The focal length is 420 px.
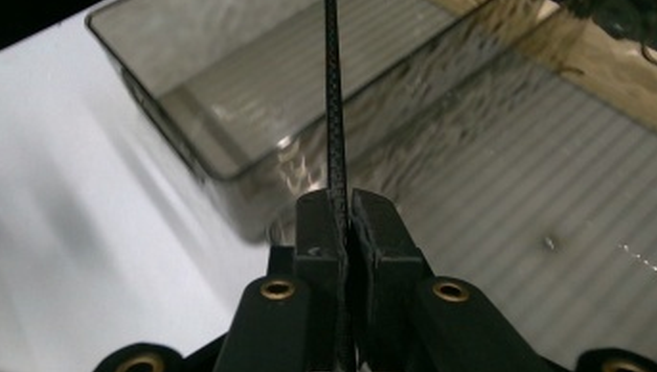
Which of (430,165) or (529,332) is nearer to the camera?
(529,332)

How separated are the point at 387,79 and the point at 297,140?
0.058 meters

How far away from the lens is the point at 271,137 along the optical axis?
28.2 cm

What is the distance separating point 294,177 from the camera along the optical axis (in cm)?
20.5

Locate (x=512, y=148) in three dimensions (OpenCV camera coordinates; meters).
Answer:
(0.115, -0.023, 0.271)

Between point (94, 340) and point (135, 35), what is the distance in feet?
0.617

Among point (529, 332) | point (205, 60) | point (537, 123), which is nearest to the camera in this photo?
point (529, 332)

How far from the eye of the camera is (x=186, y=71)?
0.309 meters

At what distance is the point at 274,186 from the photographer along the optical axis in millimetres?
199

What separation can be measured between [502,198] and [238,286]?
162mm

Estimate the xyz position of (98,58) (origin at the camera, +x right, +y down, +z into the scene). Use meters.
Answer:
(-0.190, -0.106, 0.331)

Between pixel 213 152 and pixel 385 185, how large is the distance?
0.121m

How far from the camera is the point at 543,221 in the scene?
0.799 feet

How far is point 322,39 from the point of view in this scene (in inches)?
12.98

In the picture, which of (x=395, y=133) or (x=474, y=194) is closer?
(x=395, y=133)

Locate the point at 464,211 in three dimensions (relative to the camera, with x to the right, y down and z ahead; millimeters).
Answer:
(79, 15, 248)

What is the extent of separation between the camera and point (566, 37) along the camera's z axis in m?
0.266

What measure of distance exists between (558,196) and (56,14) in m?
0.447

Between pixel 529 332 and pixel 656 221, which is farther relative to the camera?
pixel 656 221

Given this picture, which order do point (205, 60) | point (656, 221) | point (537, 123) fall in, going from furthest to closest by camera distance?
point (205, 60)
point (537, 123)
point (656, 221)

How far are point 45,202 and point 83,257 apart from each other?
0.055 m

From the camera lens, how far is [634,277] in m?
0.226

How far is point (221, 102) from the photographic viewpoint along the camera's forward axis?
30.0cm
